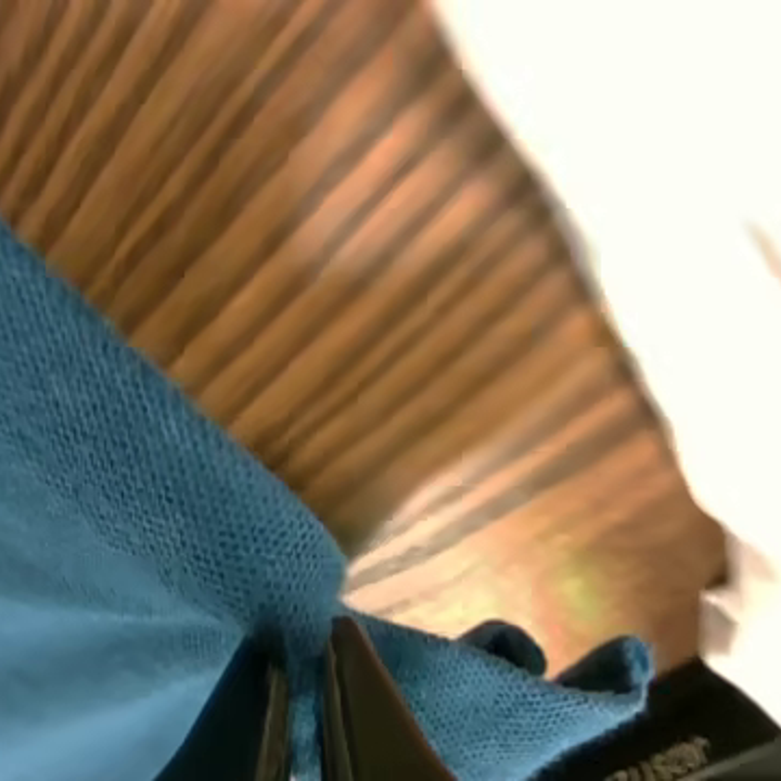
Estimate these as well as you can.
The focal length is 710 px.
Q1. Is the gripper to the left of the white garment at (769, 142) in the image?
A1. yep

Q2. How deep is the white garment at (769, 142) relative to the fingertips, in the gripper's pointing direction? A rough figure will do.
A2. 4 centimeters

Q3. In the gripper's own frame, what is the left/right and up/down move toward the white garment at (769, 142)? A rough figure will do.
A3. 7 centimeters right; 6 centimeters up

